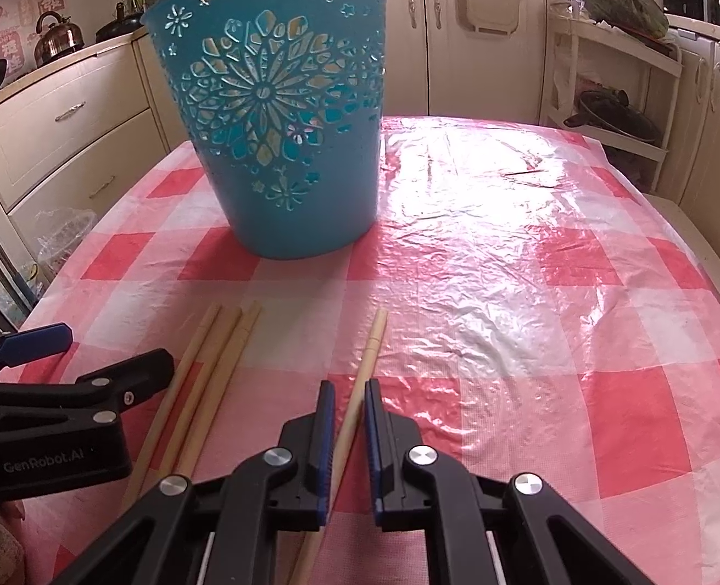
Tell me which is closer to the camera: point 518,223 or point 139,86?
point 518,223

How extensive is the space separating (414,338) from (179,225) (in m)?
0.204

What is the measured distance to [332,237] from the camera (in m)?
0.189

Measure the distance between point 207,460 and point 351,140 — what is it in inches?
6.16

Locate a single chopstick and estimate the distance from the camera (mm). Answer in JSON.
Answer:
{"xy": [371, 349], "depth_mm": 141}

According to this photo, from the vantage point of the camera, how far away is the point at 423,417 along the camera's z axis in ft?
0.393

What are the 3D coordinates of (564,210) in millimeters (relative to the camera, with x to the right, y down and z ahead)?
(150, -62, 210)

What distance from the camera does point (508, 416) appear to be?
0.115m

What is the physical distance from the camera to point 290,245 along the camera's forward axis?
18.6 cm

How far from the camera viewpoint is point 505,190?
231mm

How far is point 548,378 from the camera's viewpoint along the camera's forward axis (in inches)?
4.86

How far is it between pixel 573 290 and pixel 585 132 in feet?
2.597

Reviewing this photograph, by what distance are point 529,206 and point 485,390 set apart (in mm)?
153

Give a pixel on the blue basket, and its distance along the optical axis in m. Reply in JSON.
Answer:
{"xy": [291, 162], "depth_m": 0.148}

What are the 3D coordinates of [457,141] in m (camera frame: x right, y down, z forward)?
(0.097, -0.150, 0.301)

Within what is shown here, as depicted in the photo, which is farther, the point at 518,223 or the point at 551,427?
the point at 518,223

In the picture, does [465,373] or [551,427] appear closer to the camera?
[551,427]

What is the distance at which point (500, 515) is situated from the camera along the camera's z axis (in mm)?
61

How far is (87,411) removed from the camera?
0.218ft

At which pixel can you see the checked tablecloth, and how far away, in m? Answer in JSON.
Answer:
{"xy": [517, 327], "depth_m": 0.145}
